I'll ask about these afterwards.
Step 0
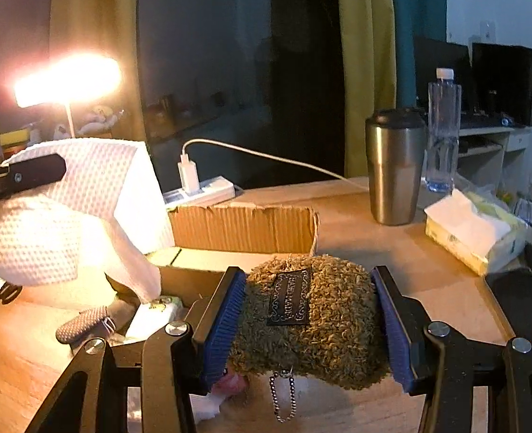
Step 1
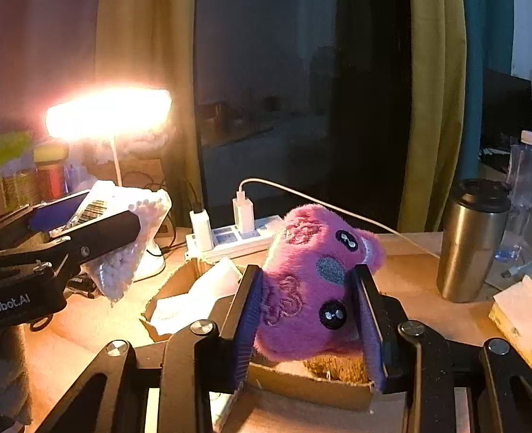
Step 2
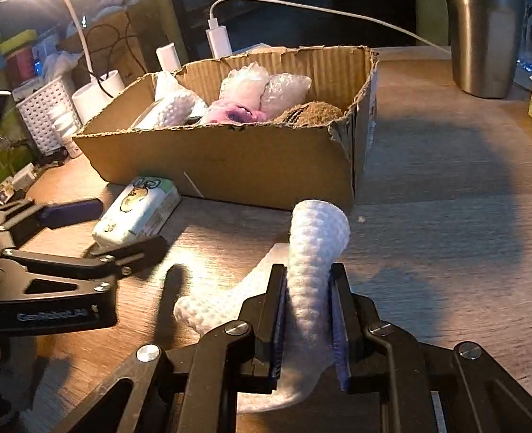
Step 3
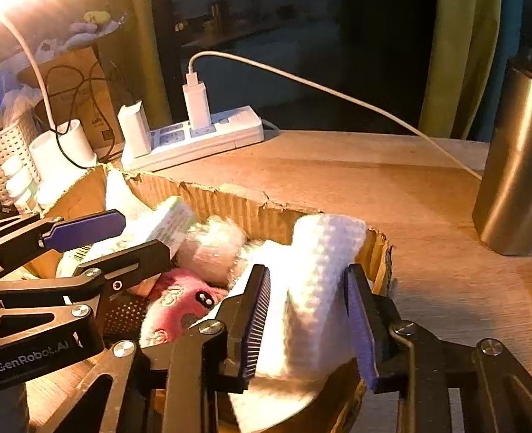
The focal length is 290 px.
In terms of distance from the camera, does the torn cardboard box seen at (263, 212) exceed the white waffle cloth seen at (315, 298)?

Yes.

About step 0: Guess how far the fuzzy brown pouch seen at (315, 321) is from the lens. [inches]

3.8 in.

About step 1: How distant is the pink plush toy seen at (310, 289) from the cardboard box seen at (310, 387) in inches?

6.7 in.

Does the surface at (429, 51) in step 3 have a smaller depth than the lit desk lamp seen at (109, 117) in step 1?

No.

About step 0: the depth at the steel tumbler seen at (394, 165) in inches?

14.3 in.

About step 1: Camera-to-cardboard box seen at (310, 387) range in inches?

8.8 in.

